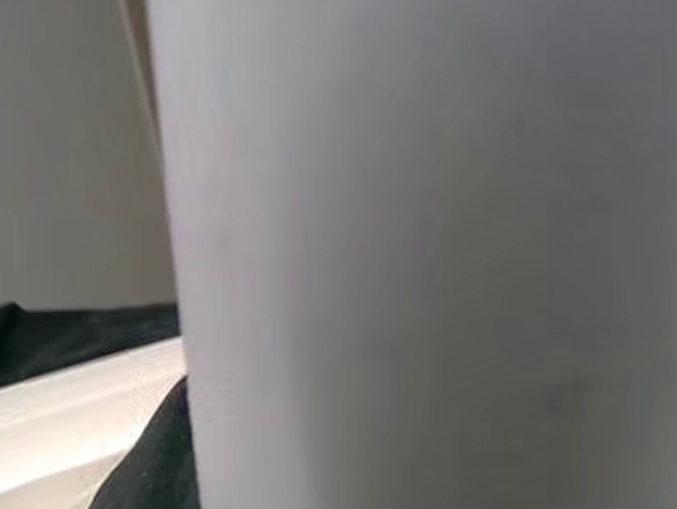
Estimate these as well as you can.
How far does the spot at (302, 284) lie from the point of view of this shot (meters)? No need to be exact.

Approximately 0.05 m.

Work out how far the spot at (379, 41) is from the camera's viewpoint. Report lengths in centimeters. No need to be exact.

Approximately 5 cm.

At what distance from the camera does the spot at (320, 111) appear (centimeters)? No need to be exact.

Looks like 5 cm.

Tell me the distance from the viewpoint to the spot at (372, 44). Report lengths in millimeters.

That's 45 mm.

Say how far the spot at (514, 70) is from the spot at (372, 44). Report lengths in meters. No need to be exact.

roughly 0.01 m

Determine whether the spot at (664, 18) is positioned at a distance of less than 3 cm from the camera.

no

